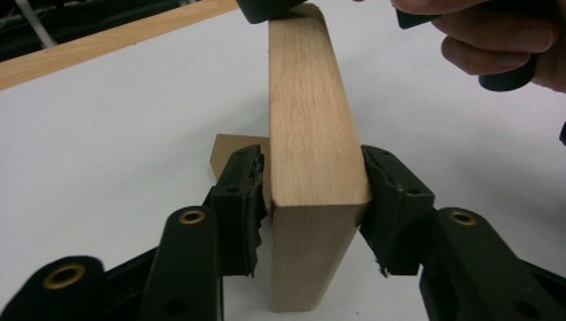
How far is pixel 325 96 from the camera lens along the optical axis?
96 mm

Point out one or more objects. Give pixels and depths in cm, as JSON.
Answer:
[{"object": "wooden block", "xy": [310, 166], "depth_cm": 7.8}]

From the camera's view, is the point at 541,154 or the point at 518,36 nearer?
the point at 518,36

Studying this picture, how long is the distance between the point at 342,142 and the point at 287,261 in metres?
0.045

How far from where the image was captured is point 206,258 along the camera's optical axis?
0.057 metres

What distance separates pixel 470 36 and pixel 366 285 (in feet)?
0.490

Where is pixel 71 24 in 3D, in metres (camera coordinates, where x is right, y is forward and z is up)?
(-1.132, 1.536, 0.726)

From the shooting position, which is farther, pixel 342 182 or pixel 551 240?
pixel 551 240

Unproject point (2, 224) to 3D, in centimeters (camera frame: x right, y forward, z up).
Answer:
(-19.0, 19.5, -4.3)

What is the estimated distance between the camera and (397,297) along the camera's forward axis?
0.572 ft

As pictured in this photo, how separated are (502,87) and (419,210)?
0.150 m

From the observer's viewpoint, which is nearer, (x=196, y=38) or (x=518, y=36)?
(x=518, y=36)

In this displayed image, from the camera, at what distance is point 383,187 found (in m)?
0.073

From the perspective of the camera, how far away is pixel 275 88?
0.322 ft

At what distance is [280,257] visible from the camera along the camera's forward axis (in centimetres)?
9.6

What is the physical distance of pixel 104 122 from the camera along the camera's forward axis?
260 millimetres

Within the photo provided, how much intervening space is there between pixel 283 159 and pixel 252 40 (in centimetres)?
31.9

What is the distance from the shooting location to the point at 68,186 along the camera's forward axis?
216mm
